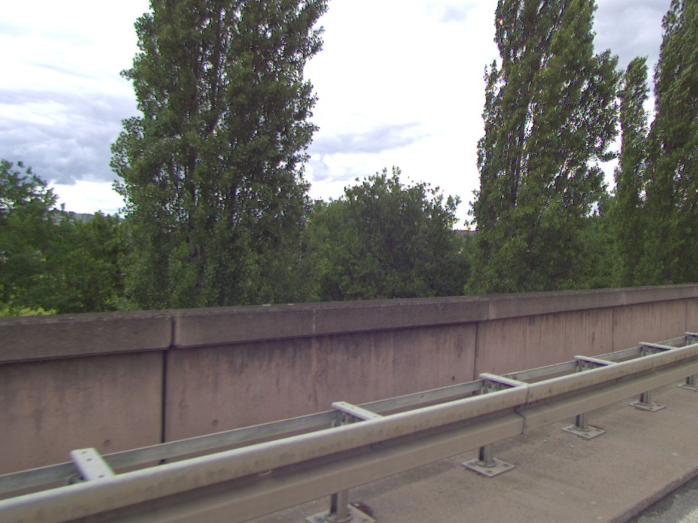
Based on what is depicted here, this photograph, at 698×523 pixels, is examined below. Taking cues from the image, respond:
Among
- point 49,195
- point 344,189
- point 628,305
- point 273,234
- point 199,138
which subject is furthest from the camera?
point 344,189

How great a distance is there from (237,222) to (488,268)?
40.1ft

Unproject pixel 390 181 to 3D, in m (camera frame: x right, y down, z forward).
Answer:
(2.65, -4.84, 37.22)

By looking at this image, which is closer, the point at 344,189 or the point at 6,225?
the point at 6,225

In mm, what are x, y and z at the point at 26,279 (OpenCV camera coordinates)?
(-12019, 645, 22475)

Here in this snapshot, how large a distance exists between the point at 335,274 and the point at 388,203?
231 inches

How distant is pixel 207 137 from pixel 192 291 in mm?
3159

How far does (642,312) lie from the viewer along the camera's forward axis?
812 cm

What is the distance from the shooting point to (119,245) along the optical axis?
13.8 meters

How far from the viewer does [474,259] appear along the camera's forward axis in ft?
72.9

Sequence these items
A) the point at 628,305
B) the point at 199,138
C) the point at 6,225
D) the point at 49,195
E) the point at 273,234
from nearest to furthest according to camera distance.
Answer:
the point at 628,305
the point at 199,138
the point at 273,234
the point at 6,225
the point at 49,195

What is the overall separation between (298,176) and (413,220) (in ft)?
60.9

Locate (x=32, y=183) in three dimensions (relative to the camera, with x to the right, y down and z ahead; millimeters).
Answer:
(-13508, -3205, 25769)

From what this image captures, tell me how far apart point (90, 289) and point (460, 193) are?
2001 centimetres

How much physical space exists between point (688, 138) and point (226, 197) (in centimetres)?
2115

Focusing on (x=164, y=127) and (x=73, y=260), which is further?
(x=73, y=260)

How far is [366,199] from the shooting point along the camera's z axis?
119 ft

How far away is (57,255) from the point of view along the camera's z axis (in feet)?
90.5

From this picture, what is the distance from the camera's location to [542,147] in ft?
62.7

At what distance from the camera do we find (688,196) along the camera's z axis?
24499 millimetres

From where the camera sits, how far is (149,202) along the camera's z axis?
13.6 metres

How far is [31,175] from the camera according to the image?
2600cm

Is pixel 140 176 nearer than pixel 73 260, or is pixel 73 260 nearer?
pixel 140 176
